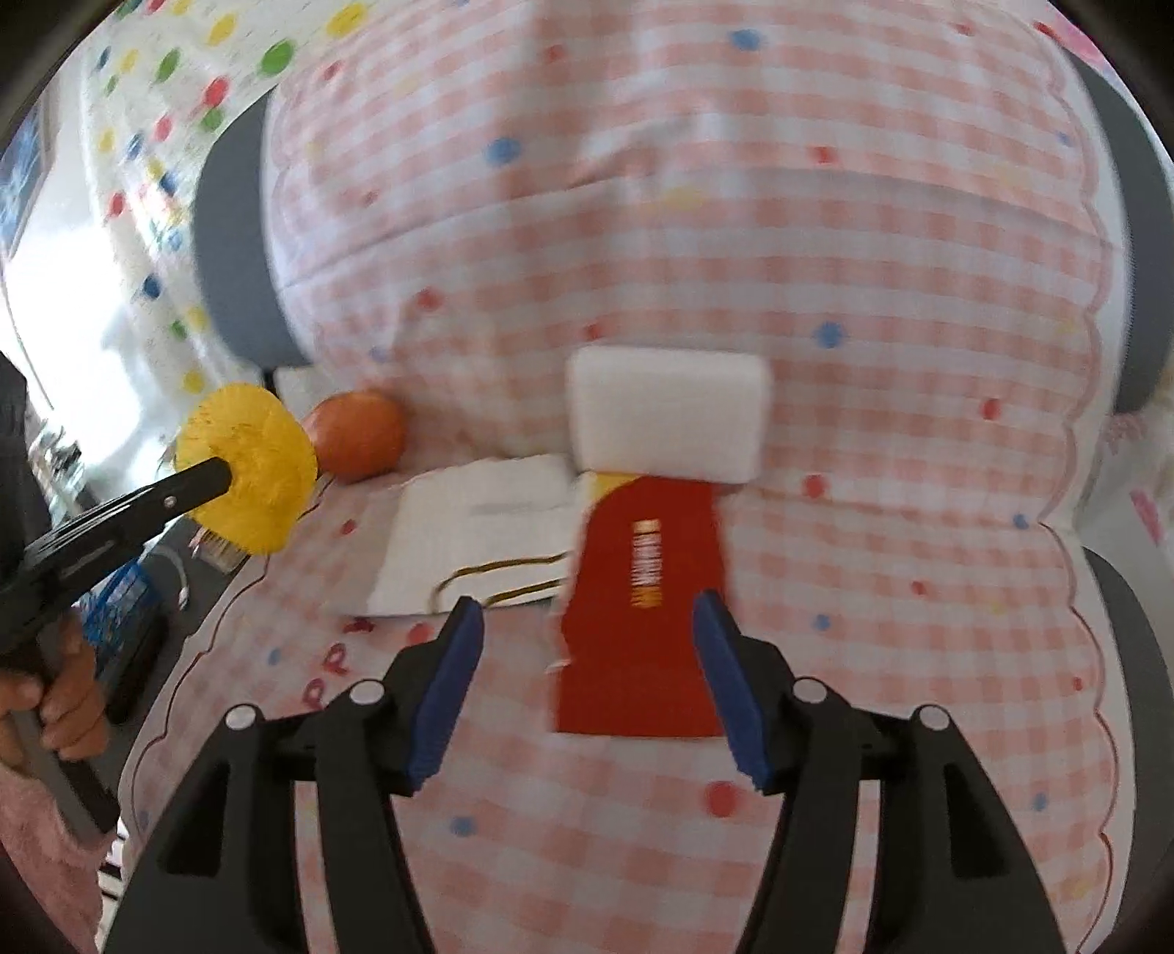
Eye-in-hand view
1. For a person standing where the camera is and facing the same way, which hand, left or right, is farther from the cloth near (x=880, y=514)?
Left.
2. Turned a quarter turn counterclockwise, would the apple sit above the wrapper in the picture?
No.
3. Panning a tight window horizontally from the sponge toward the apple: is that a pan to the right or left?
Left.
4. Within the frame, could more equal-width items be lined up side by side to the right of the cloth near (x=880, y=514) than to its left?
No.
